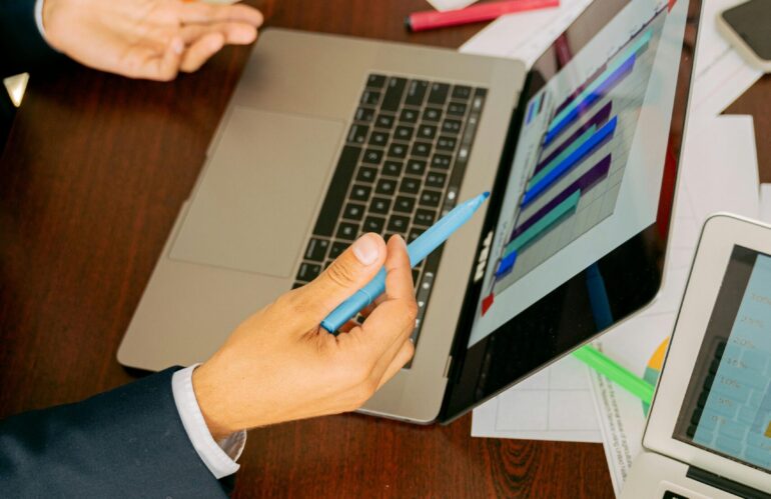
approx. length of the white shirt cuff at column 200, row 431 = 80 mm
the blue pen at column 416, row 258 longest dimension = 143 mm
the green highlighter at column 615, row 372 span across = 13 mm
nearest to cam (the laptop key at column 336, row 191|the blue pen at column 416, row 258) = The blue pen
